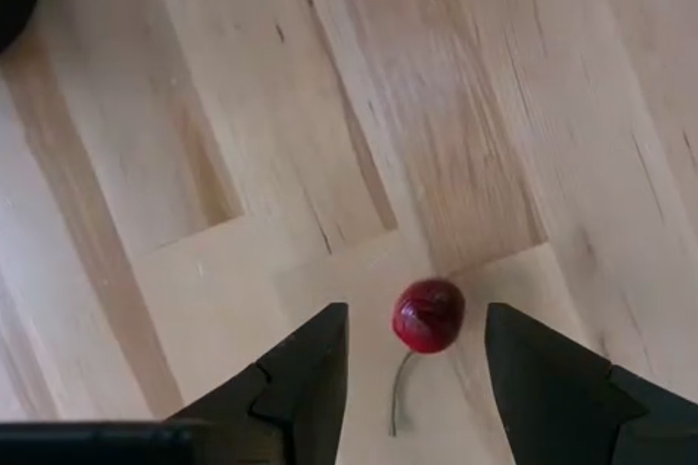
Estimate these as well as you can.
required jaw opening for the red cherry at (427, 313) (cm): 2.2
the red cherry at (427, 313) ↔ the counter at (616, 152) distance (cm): 8.1
